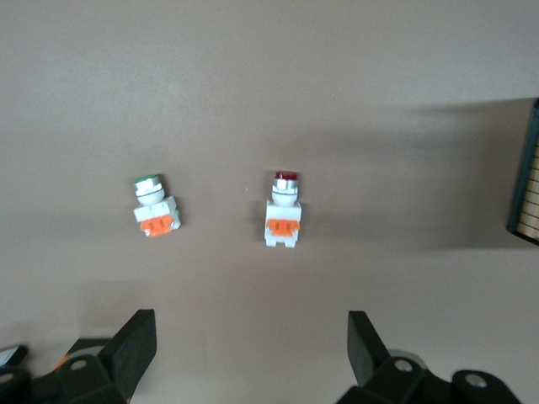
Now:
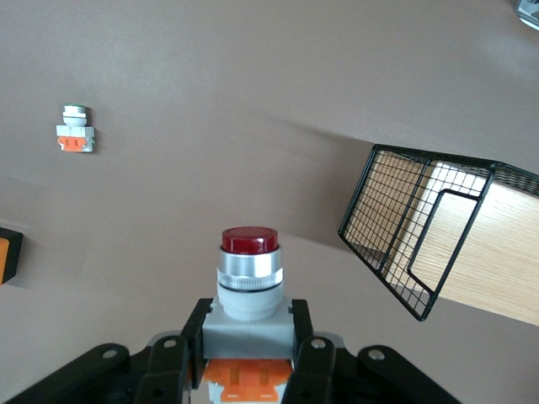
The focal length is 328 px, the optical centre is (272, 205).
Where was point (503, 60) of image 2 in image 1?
out of view
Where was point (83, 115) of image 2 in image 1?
[159, 186]
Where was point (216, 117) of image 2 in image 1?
[317, 133]
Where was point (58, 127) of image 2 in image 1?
[136, 211]
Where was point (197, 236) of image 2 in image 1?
[329, 285]
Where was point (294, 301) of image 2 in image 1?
on the gripper
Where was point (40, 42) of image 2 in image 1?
[85, 116]
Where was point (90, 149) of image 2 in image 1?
[178, 223]
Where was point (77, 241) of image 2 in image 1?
[193, 329]
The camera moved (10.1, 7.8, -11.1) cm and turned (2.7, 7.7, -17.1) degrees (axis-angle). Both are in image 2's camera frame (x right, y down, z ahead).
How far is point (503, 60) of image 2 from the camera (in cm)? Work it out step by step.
Match in image 1: out of view, so can't triangulate
Depth ~ 49.5 cm
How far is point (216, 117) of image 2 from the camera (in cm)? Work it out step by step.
Match in image 1: (317, 133)
Lens distortion: small
Corrected for the turn = (317, 133) rotated by (-2.7, -7.7, 17.1) degrees = (290, 159)
Parallax in x = 290 - 216 = 74 px
Pixels from centre = 290 - 272 = 18 px
Depth = (focal length * move right - pixels from centre * move ahead) / parallax = (328 * 10.1 - 18 * (-11.1)) / 74 = (3312.8 - (-199.8)) / 74 = 3512.6 / 74 = 47.5 cm
